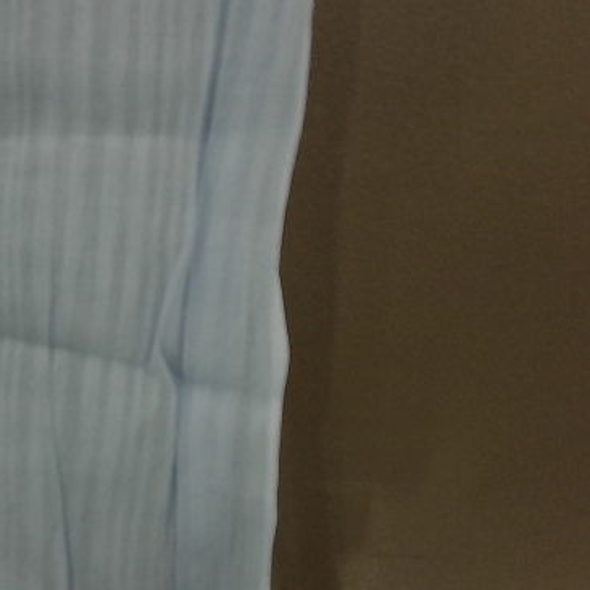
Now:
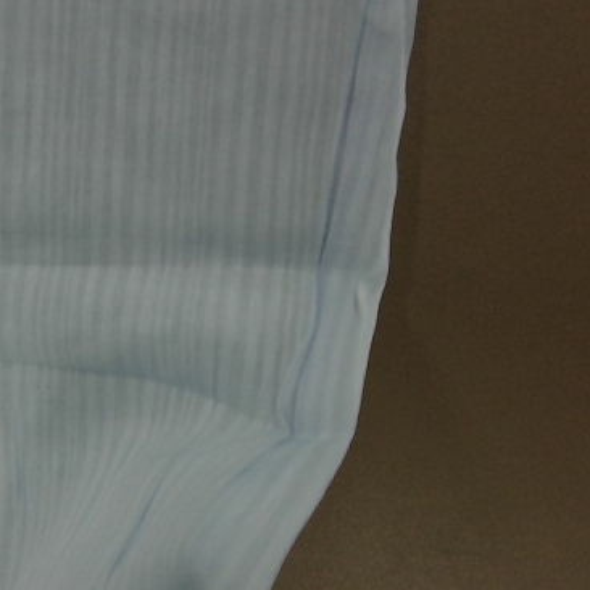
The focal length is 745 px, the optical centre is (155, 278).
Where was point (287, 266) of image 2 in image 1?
[157, 134]
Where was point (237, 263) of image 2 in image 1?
[80, 131]
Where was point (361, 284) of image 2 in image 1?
[269, 159]
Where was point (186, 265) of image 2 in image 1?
[1, 134]
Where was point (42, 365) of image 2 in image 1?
out of view
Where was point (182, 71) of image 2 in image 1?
out of view
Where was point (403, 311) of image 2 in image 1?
[330, 200]
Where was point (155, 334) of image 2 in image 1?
out of view
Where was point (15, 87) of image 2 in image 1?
out of view
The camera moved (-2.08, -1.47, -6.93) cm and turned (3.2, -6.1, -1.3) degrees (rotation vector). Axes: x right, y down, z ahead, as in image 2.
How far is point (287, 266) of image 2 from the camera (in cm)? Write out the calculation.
In image 1: (157, 134)
Lens distortion: small
With the camera's turn undone = (157, 134) rotated by (-3.2, 6.1, 1.3) degrees = (239, 177)
Shift in y = 177 − 266 = -89 px
Pixels from centre = 177 − 278 = -101 px
Depth = (focal length × move down − pixels from centre × move ahead) ÷ shift = (745 × (-1.47) − (-101) × (-6.93)) ÷ (-89) = (-1095.15 − 699.93) ÷ (-89) = -1795.08 ÷ (-89) = 20.2 cm
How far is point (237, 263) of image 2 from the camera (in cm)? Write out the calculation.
In image 1: (80, 131)
Lens distortion: small
With the camera's turn undone = (80, 131) rotated by (-3.2, 6.1, 1.3) degrees = (163, 174)
Shift in y = 174 − 263 = -89 px
Pixels from centre = 174 − 278 = -104 px
Depth = (focal length × move down − pixels from centre × move ahead) ÷ shift = (745 × (-1.47) − (-104) × (-6.93)) ÷ (-89) = (-1095.15 − 720.72) ÷ (-89) = -1815.87 ÷ (-89) = 20.4 cm
